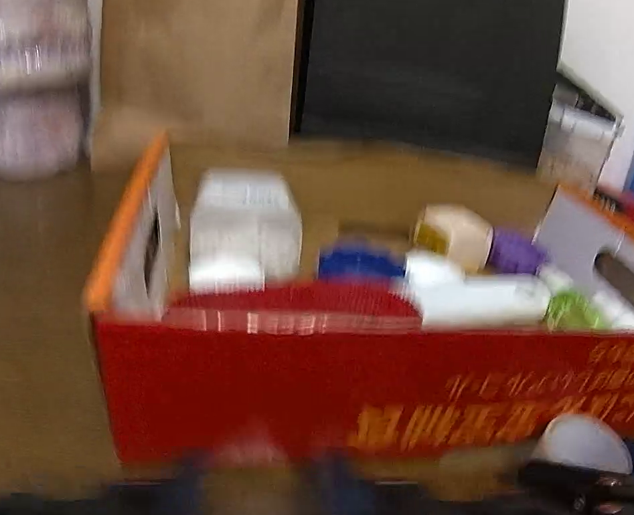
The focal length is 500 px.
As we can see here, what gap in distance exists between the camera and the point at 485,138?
1.585ft

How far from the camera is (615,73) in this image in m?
0.566

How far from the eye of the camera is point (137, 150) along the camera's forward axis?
19.11 inches

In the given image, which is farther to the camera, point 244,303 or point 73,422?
point 244,303

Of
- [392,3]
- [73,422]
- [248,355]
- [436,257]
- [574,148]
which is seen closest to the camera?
[248,355]

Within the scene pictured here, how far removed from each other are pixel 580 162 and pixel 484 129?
0.141m

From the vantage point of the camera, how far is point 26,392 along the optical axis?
0.190 meters

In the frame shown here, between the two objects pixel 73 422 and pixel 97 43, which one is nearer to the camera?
pixel 73 422

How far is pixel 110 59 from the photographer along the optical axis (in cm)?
46.7

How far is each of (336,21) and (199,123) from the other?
0.549 ft

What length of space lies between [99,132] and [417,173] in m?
0.331

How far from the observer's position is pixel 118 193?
41.2cm

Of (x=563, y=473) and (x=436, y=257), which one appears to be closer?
(x=563, y=473)

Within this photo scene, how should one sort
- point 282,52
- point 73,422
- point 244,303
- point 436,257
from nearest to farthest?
point 73,422 < point 244,303 < point 436,257 < point 282,52

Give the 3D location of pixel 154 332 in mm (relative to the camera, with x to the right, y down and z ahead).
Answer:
(-46, 21, 137)

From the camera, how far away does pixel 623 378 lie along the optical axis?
189 millimetres

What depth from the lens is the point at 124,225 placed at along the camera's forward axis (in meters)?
0.189

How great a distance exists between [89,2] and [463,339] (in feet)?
1.775

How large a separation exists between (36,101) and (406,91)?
1.173 ft

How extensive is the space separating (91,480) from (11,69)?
1.331 ft

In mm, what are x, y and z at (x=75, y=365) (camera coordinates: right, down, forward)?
(-114, 49, 212)

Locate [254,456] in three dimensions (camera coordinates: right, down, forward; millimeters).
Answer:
(-22, 72, 171)

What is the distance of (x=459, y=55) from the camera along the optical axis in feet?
1.460
